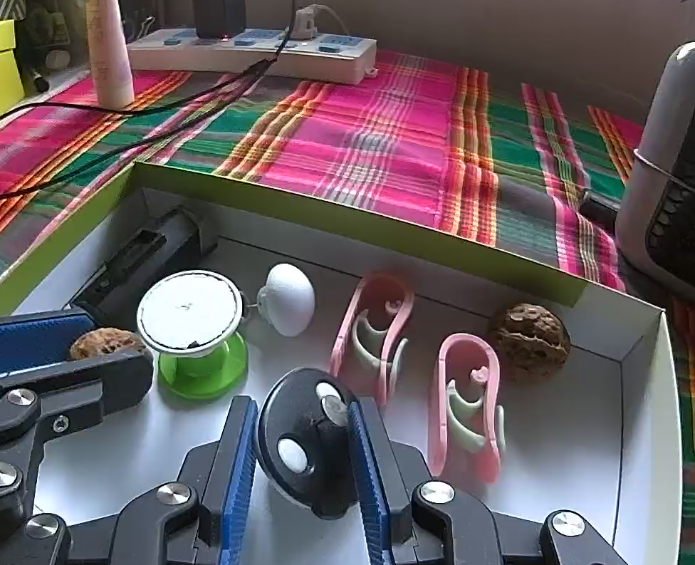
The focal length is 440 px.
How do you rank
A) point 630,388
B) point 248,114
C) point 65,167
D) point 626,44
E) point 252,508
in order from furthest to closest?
point 626,44 > point 248,114 > point 65,167 > point 630,388 > point 252,508

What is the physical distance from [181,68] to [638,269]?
0.415 meters

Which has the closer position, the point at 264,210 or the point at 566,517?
the point at 566,517

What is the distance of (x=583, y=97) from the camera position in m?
0.445

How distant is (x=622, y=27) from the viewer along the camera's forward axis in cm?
37.3

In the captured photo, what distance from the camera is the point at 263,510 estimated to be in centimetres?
11.8

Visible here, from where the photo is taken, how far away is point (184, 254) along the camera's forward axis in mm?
170

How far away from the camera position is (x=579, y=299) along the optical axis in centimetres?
15.3

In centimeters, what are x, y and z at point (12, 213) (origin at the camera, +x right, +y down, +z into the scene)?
(-20.5, -4.6, 21.1)

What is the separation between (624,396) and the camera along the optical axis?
150 millimetres

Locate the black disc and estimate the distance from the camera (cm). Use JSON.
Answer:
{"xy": [305, 449], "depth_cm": 11.4}

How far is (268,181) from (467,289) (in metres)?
0.125

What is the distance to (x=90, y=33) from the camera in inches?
10.42

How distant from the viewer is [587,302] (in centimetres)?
15.2

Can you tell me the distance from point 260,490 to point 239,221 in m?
0.113

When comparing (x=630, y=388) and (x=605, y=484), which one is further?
(x=630, y=388)

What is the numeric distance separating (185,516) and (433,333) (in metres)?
0.120

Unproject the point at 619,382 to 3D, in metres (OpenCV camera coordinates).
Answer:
(0.116, 0.040, 0.156)
